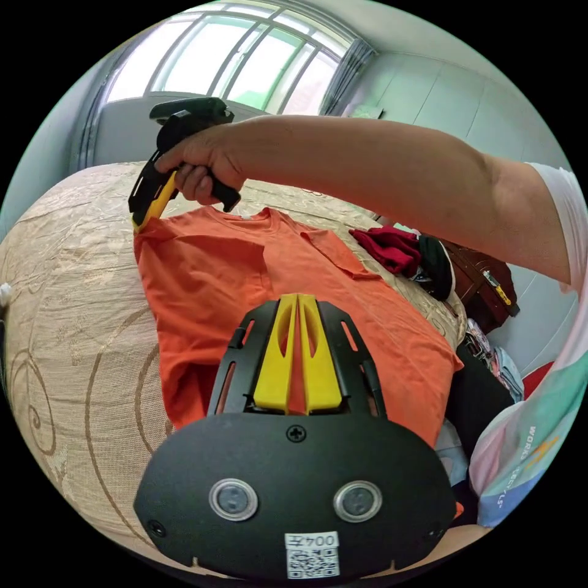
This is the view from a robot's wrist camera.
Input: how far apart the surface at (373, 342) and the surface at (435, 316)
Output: Straight line: 570 millimeters.
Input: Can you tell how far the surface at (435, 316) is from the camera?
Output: Maybe 633 millimeters.
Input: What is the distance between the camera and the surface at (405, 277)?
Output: 826 millimeters, roughly.
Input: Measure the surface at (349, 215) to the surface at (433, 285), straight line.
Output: Estimated: 951 millimeters.
